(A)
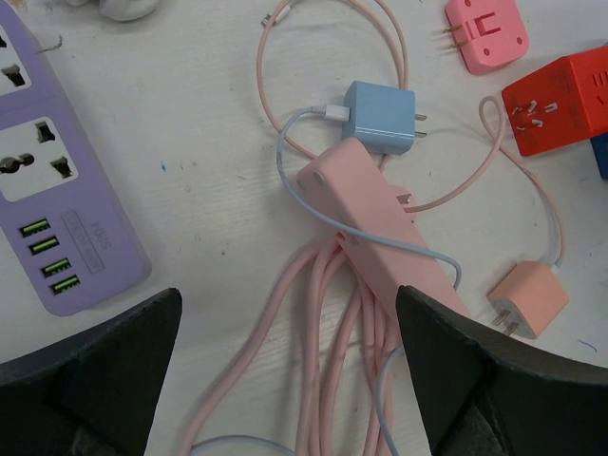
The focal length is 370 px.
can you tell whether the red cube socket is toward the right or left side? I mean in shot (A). Right.
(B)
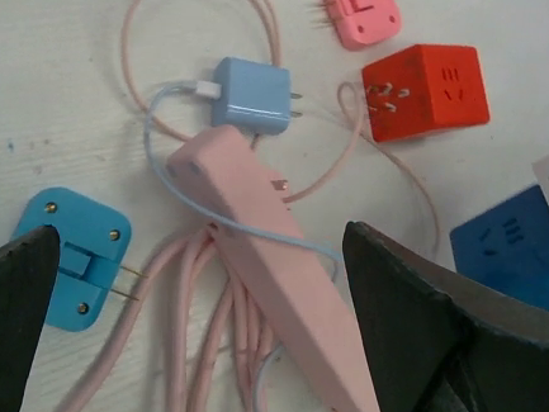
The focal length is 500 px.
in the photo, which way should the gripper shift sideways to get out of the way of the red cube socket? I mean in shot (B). Left.
